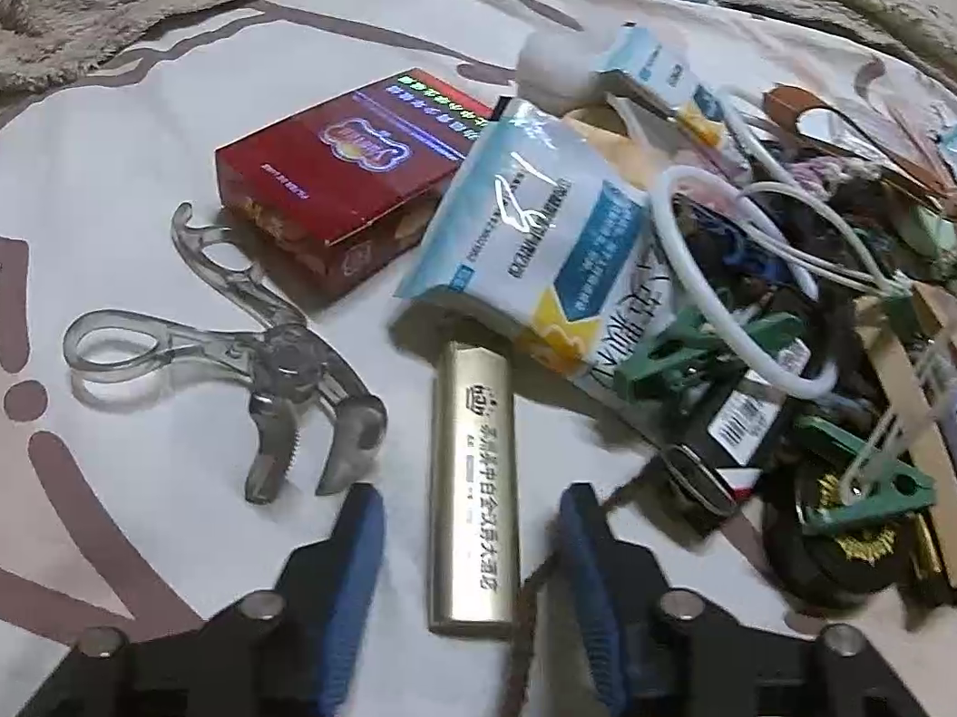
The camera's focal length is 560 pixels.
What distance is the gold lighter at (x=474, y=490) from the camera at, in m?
Approx. 0.119m.

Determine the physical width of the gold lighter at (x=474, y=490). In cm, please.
Approx. 1.9cm.

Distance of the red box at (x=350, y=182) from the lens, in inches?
Approx. 5.7in.

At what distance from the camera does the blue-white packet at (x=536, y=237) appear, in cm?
Approx. 13.9cm.

